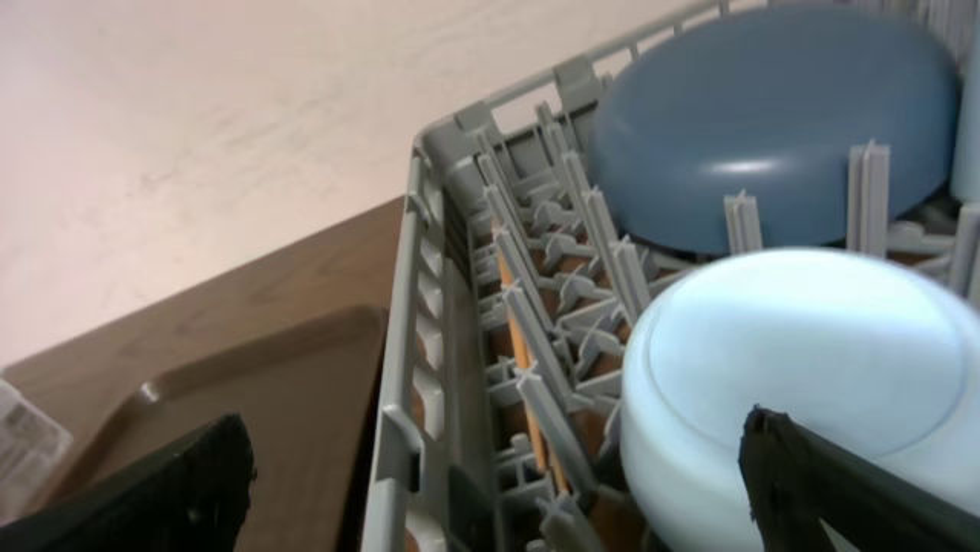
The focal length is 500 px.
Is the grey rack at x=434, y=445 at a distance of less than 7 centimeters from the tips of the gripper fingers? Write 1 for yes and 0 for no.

0

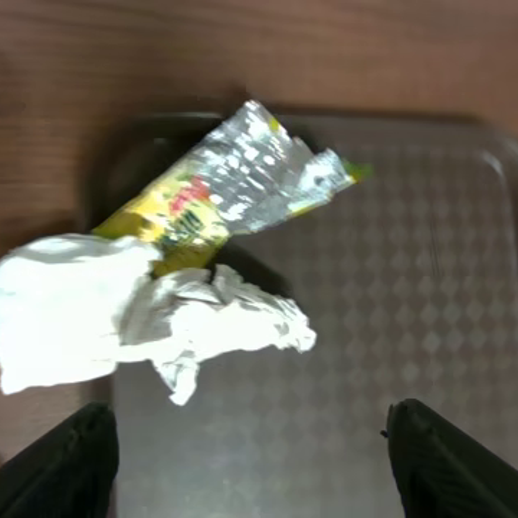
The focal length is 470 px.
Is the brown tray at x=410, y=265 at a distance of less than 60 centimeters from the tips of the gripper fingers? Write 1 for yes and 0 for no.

1

